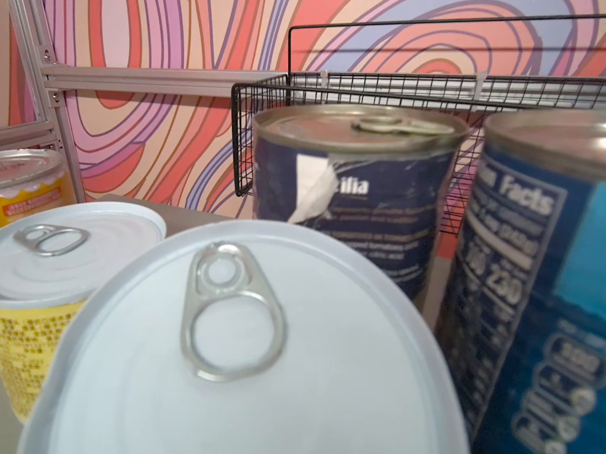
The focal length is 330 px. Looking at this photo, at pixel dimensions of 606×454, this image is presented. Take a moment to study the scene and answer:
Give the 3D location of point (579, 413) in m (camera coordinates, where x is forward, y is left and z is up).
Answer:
(0.076, -0.054, -0.035)

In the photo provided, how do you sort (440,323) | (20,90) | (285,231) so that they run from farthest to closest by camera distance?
(20,90)
(440,323)
(285,231)

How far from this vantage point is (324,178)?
0.306 feet

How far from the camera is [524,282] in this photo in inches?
3.12

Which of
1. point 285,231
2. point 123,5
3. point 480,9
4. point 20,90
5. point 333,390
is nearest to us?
point 333,390

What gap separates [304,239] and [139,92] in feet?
1.677

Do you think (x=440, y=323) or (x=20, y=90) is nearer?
(x=440, y=323)

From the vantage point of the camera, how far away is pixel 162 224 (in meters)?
0.141

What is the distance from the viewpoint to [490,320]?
8.9cm

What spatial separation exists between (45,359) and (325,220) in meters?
0.105

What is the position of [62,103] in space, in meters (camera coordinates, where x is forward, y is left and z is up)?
(0.503, 0.421, 0.204)

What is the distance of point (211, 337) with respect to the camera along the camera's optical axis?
0.068 metres

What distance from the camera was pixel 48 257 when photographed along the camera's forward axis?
11.7 centimetres

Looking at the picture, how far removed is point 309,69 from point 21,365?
40.0cm

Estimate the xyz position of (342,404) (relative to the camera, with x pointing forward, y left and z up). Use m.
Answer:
(0.062, -0.007, -0.030)

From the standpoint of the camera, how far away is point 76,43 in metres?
0.462

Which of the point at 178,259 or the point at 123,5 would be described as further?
the point at 123,5

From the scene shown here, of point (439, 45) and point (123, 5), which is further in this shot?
point (123, 5)

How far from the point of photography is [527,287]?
0.079 m

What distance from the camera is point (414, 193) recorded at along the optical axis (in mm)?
99

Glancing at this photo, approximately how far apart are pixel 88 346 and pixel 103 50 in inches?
21.75

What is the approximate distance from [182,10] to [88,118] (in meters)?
0.253

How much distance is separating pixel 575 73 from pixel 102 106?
62.0cm
